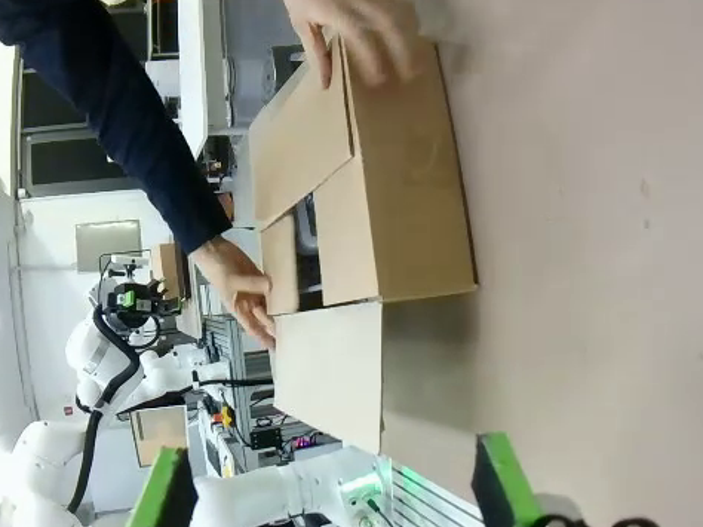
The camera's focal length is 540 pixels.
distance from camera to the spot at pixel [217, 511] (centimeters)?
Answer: 80.4 cm
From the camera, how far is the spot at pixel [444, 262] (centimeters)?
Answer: 45.8 cm
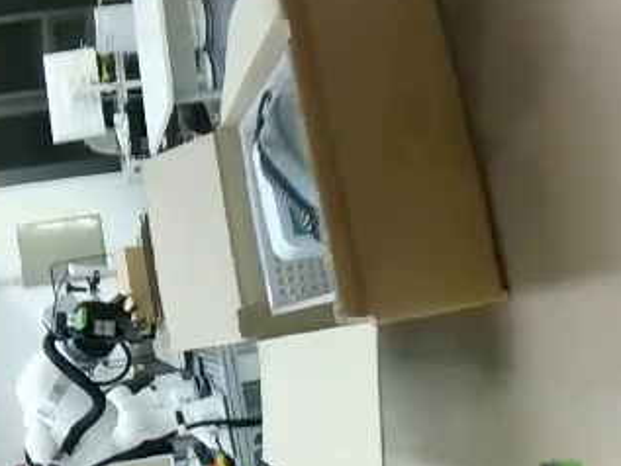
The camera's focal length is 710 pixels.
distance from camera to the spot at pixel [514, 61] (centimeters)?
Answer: 41.8 cm
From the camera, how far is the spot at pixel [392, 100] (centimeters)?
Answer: 45.5 cm
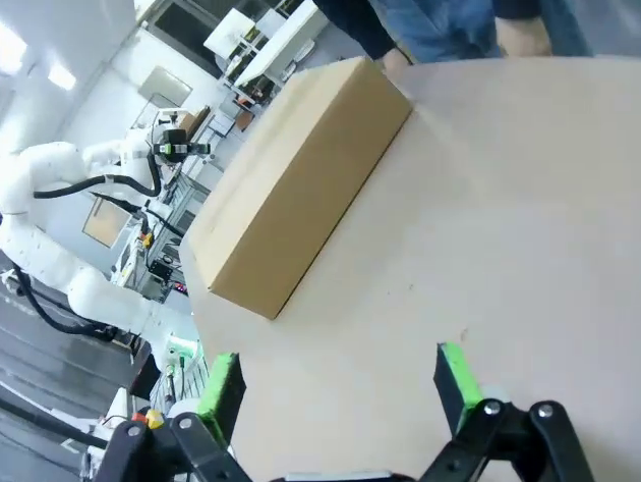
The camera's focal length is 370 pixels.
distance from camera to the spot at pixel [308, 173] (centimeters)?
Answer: 42.9 cm
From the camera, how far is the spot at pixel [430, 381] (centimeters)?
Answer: 26.4 cm
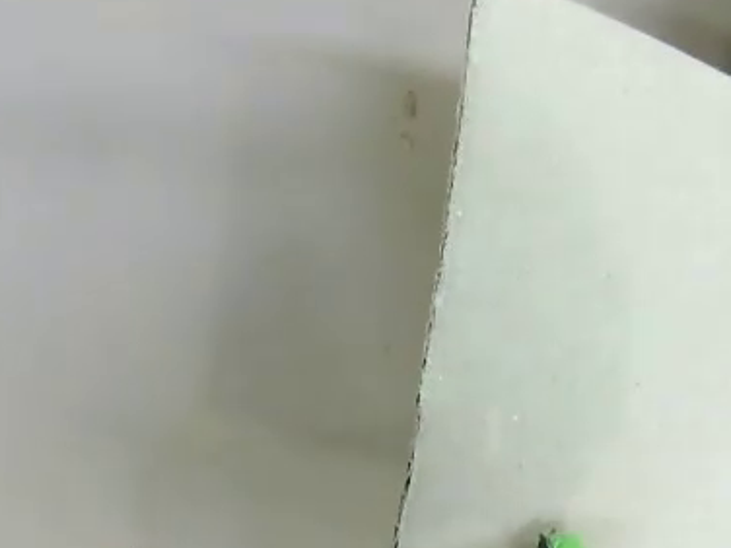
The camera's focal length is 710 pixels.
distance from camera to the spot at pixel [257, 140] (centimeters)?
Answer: 25.8 cm
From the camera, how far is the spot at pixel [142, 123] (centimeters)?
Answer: 25.3 cm
